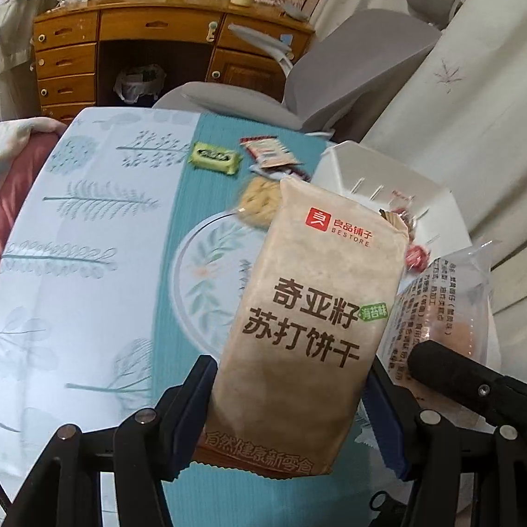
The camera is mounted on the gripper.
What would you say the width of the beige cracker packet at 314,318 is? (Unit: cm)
The estimated width of the beige cracker packet at 314,318 is 5.6 centimeters.
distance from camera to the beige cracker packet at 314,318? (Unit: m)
From the lens, the beige cracker packet at 314,318 is about 0.106 meters away.
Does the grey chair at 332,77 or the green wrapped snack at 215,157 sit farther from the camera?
Of the grey chair at 332,77 and the green wrapped snack at 215,157, the more distant from the viewpoint is the grey chair.
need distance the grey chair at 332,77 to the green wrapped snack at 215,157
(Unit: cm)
The estimated distance from the green wrapped snack at 215,157 to the grey chair at 332,77 is 45.0 centimeters.
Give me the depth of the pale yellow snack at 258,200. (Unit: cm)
The estimated depth of the pale yellow snack at 258,200 from the camera is 34.0 centimeters.
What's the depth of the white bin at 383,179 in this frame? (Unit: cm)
In this image, the depth of the white bin at 383,179 is roughly 41.9 centimeters.
